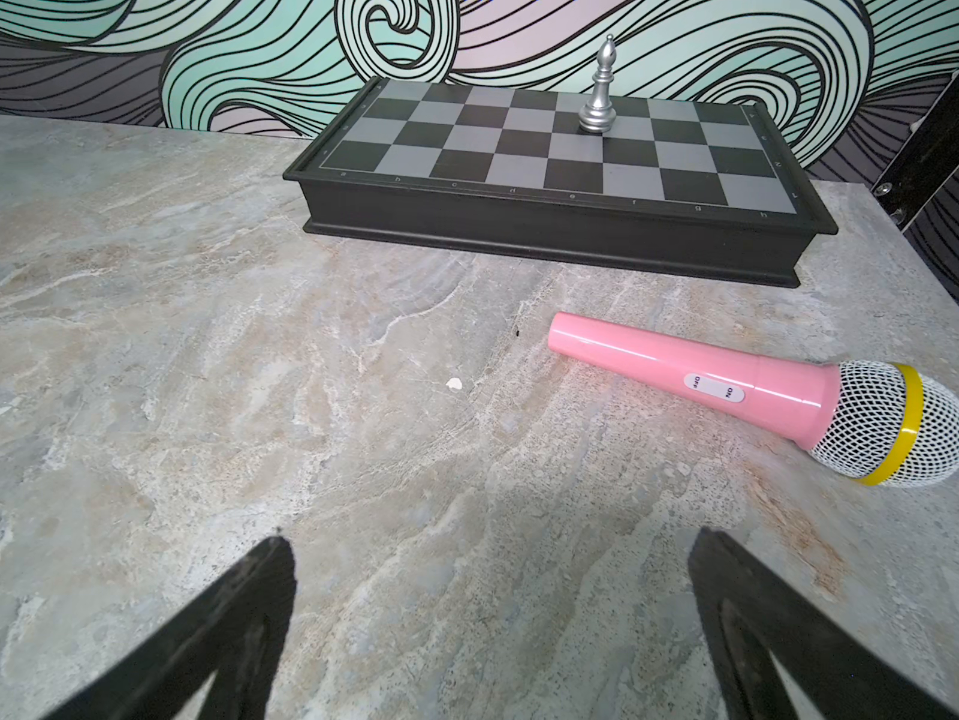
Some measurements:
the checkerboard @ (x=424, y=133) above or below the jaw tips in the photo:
above
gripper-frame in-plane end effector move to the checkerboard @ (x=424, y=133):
0.05 meters to the left, 0.09 meters up
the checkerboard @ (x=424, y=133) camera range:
0.33 meters
